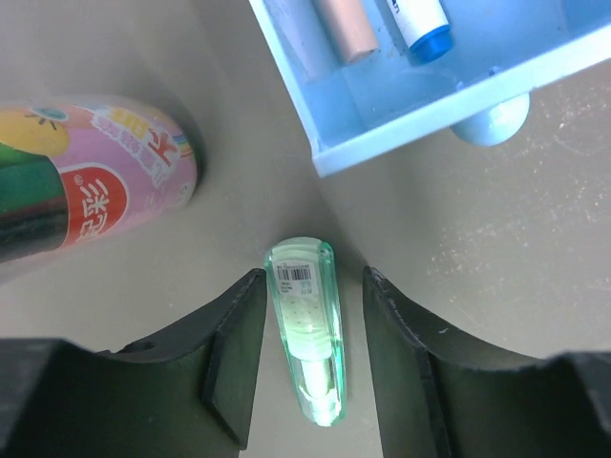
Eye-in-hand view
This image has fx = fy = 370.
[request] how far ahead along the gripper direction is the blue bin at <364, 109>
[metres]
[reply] 0.035 m.
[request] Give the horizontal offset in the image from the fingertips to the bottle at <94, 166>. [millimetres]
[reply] Left 57 mm.
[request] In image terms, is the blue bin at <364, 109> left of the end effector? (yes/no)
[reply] No.
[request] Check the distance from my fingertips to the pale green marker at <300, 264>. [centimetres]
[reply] 1.7 cm.
